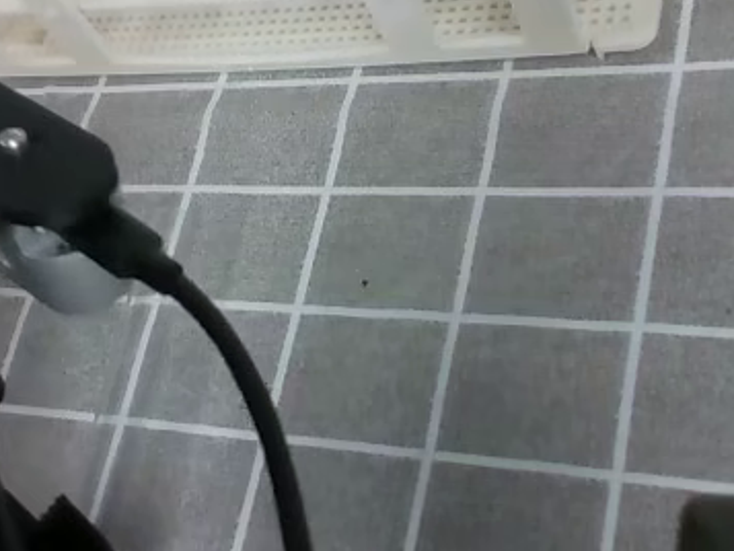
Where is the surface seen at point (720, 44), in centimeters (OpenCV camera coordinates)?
(9.3, -6.1, 34.4)

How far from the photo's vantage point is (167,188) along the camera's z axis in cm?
38.8

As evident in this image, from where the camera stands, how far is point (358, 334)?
1.118 ft

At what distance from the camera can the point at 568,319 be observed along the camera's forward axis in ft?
1.055

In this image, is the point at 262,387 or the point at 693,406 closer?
the point at 693,406

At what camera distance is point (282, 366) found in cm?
34.4

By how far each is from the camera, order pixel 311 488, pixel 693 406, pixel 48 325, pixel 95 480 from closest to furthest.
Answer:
1. pixel 693 406
2. pixel 311 488
3. pixel 95 480
4. pixel 48 325

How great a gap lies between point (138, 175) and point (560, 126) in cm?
13.3

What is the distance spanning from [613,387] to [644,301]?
0.024 meters

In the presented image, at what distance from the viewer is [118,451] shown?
1.148ft

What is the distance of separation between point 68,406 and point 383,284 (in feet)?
0.330

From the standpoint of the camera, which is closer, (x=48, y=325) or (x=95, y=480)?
(x=95, y=480)

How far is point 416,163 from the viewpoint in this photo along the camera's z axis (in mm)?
360

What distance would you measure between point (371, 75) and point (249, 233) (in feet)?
0.200

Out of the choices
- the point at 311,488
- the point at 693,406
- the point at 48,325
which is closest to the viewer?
the point at 693,406

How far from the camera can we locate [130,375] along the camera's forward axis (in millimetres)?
360

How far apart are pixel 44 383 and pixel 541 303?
15.1cm

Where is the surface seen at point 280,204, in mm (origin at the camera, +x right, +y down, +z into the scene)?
(-26, -21, 370)

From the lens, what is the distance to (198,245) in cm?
37.4

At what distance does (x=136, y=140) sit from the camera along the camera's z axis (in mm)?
402

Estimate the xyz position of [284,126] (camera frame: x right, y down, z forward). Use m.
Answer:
(-0.025, -0.046, 0.383)

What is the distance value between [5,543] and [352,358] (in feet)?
0.404
